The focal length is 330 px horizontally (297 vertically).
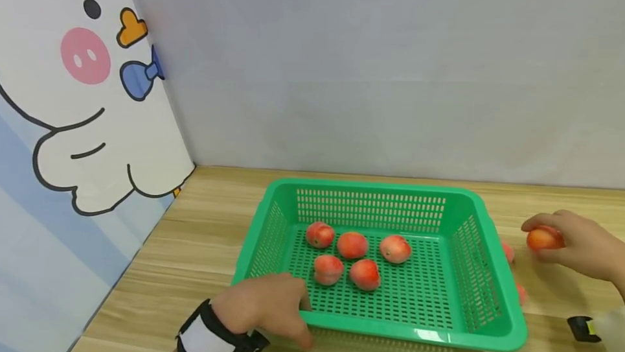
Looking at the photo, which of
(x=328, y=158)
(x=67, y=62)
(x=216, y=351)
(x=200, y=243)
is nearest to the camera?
(x=216, y=351)

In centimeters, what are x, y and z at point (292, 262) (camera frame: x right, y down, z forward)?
(-3.5, 16.5, 57.1)

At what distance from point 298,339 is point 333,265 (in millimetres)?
152

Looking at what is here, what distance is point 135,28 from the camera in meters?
0.544

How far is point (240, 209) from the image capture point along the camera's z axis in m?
0.695

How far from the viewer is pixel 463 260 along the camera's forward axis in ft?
1.684

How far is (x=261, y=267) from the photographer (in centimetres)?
49.4

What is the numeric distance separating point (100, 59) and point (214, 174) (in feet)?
1.204

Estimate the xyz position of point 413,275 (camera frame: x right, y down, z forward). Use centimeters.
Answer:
(16.1, 17.7, 54.3)

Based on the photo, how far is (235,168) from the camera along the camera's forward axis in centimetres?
79.5

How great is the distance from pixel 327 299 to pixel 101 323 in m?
0.354

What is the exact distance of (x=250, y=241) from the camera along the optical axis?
0.484 metres

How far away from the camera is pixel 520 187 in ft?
2.203

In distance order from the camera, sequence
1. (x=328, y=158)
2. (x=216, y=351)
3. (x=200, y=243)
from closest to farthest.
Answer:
(x=216, y=351) → (x=200, y=243) → (x=328, y=158)

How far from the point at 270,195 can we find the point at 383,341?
292 mm

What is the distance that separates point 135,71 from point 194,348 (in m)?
0.494

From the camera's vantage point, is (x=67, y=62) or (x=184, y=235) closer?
(x=67, y=62)

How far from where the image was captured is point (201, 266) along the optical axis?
576mm

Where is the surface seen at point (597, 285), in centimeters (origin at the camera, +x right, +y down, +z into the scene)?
(41.7, 17.7, 51.3)

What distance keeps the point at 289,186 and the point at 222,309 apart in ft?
0.910

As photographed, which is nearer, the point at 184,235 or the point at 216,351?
the point at 216,351

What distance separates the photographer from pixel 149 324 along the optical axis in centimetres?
50.3
